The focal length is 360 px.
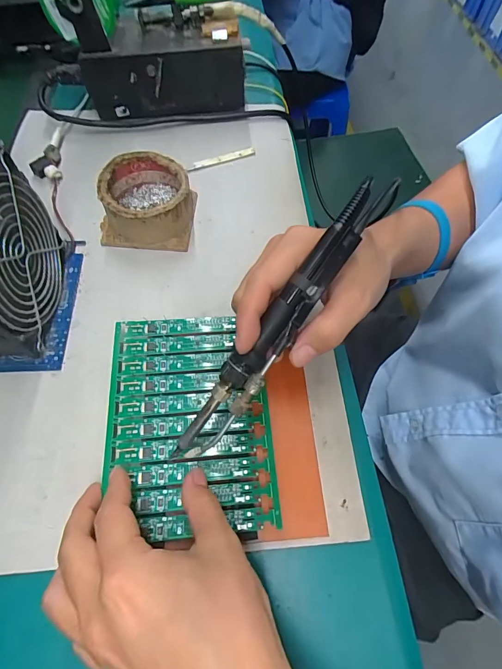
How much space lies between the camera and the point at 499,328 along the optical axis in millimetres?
274

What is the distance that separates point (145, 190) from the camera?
0.38 metres

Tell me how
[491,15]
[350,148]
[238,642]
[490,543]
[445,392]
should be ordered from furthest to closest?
[491,15], [350,148], [445,392], [490,543], [238,642]

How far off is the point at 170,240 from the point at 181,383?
15.4 cm

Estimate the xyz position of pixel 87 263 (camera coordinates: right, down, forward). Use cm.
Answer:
(-15.8, -6.9, 34.8)

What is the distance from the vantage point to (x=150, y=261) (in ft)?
1.15

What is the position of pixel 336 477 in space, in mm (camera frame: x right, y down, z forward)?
(64, 106, 268)

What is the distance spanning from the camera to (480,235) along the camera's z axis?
312 millimetres

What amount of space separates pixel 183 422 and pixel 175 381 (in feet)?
0.11

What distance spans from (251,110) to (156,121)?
0.377ft

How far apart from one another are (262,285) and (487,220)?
0.22 m

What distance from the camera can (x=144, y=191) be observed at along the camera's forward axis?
379 mm

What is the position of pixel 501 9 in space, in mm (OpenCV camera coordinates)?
(1305, -1692, 1882)

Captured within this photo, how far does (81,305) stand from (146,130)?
244mm

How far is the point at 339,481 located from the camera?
0.877ft

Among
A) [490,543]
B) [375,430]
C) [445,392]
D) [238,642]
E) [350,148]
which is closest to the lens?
[238,642]

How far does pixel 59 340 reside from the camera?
12.23 inches

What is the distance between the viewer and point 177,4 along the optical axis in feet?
1.24

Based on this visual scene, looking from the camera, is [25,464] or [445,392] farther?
[445,392]

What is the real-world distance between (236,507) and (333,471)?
0.08 metres

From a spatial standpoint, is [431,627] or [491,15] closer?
[431,627]

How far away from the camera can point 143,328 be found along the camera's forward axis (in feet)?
1.00

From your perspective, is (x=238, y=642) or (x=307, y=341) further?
(x=307, y=341)
